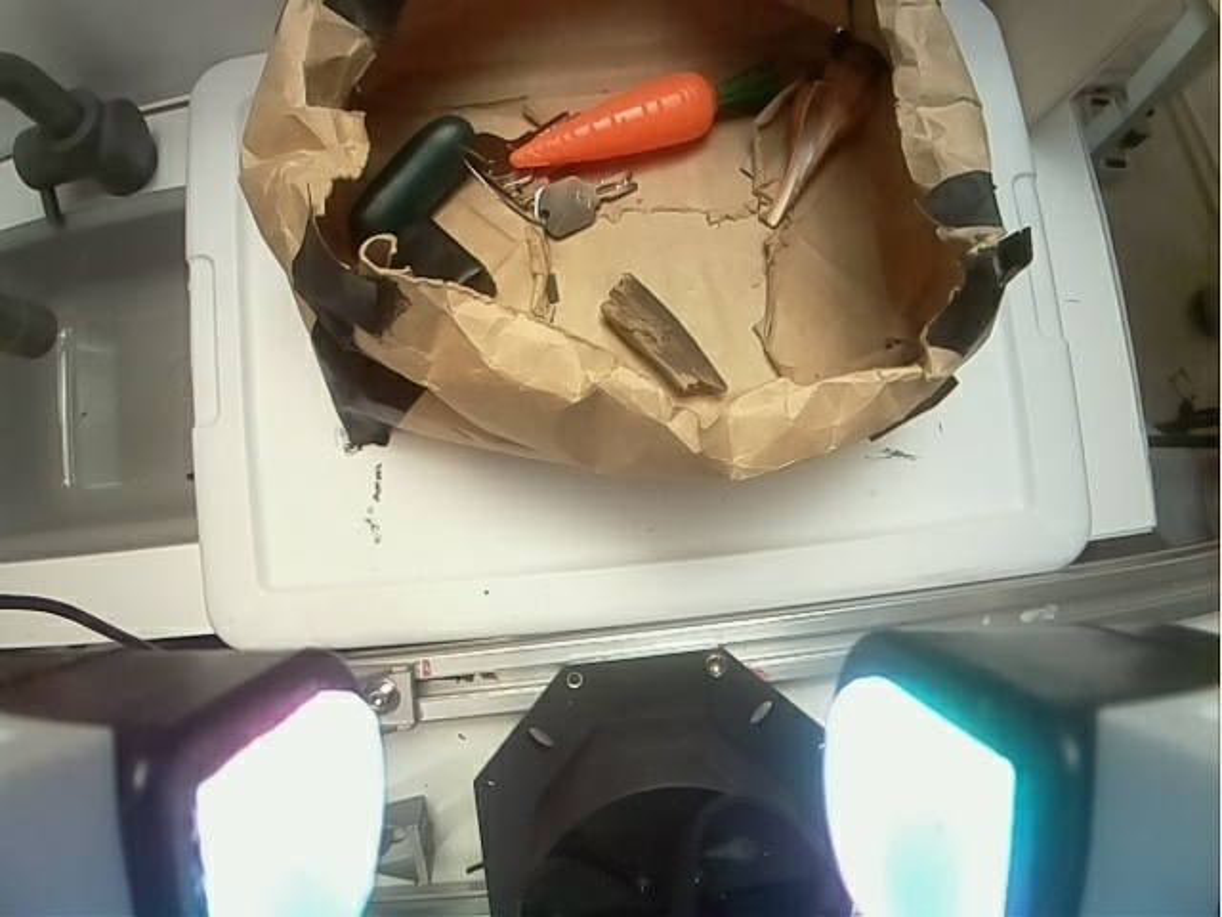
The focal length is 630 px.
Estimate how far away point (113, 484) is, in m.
0.295
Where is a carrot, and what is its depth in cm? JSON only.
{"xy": [673, 109], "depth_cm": 27.0}
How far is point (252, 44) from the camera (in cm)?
30.1
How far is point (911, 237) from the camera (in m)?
0.265
